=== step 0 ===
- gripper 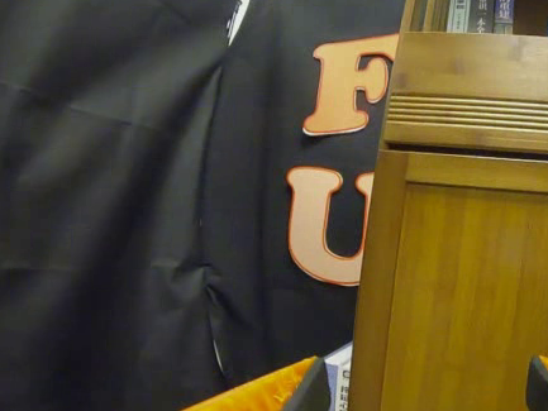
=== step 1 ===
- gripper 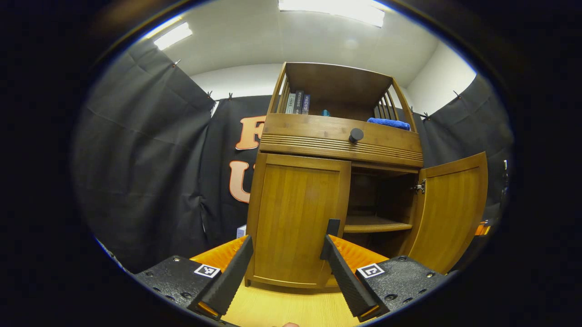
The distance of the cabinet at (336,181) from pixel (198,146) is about ninety-seven centimetres.
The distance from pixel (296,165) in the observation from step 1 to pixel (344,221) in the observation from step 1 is twenty-one centimetres.
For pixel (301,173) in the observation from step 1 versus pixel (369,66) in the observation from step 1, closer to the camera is pixel (301,173) in the observation from step 1.
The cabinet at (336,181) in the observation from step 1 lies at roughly thirty-six centimetres from the camera.
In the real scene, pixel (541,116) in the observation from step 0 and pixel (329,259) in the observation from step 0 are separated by sixty-three centimetres, point to point.
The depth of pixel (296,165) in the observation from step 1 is thirty-eight centimetres.
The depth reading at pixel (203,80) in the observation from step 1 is one hundred seventy-one centimetres.
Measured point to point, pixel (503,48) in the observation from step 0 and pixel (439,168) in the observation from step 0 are sixteen centimetres apart.
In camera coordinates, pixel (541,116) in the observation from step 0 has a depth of thirty centimetres.
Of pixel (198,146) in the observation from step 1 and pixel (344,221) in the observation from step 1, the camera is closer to pixel (344,221) in the observation from step 1.
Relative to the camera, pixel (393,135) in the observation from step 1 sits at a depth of thirty-seven centimetres.
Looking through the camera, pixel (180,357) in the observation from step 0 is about ninety-three centimetres away.
